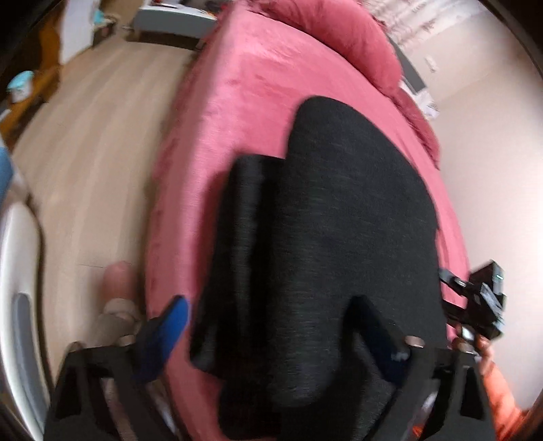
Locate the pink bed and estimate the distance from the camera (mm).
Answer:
[245, 101], 188 mm

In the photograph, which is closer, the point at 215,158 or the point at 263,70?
the point at 215,158

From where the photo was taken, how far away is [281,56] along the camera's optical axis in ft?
0.897

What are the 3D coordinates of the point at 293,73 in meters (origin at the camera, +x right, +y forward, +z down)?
(0.037, 0.264, -0.264)

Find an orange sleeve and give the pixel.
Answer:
[499, 384]

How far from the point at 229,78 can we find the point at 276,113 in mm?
79

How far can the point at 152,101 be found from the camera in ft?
2.053

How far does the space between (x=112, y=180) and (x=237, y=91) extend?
0.524 meters

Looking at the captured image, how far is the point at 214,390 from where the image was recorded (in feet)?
0.347

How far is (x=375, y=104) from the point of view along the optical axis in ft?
1.661

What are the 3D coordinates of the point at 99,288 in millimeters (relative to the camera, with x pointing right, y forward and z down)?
(-434, 387, 133)

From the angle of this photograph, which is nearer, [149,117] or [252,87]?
[252,87]

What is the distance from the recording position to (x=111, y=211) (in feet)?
1.513

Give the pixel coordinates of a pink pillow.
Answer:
(339, 34)

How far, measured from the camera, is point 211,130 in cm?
16.7

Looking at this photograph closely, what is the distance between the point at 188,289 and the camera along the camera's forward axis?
12.6 centimetres

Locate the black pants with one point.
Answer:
(339,219)

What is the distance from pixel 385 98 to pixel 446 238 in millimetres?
751

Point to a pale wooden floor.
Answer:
(84, 169)

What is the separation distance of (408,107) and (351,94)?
1.140m

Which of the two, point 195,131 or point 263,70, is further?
point 263,70

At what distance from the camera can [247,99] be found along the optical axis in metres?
0.191
